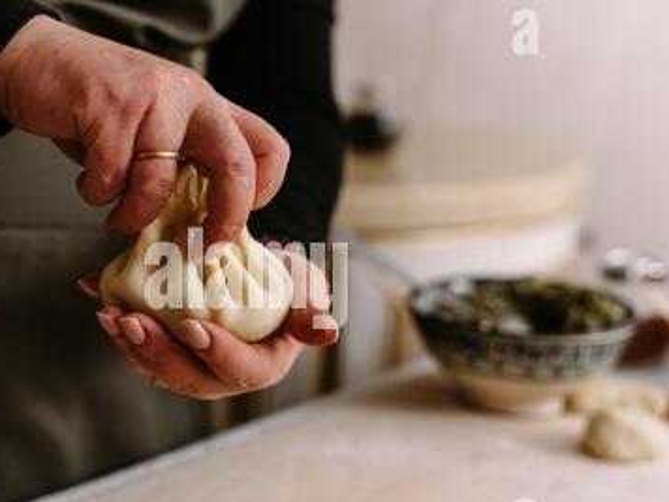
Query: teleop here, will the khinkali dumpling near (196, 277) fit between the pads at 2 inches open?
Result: No.
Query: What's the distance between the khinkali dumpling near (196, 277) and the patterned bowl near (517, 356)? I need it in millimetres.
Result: 372
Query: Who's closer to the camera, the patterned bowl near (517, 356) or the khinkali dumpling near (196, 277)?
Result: khinkali dumpling
